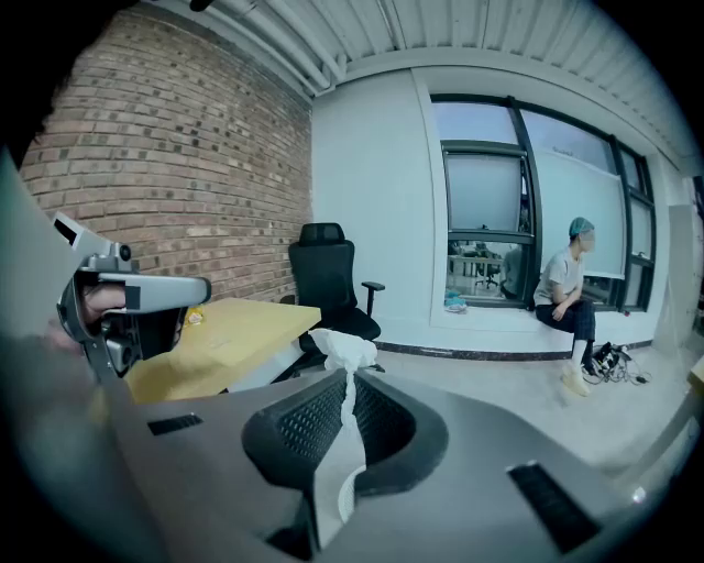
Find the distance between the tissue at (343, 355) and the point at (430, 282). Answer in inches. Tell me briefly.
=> That's roughly 50.5 inches.
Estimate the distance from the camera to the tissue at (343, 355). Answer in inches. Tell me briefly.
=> I'd say 4.7 inches.
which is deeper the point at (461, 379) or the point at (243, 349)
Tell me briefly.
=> That would be the point at (461, 379).
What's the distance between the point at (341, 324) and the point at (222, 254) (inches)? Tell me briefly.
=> I'd say 32.7 inches.
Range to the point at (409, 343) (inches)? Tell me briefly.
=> 54.8 inches, roughly.
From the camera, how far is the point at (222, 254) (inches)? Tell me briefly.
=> Roughly 29.5 inches from the viewpoint.
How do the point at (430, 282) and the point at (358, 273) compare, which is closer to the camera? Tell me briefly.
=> I'd say the point at (430, 282).
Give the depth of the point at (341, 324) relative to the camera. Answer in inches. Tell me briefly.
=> It's about 43.2 inches away.
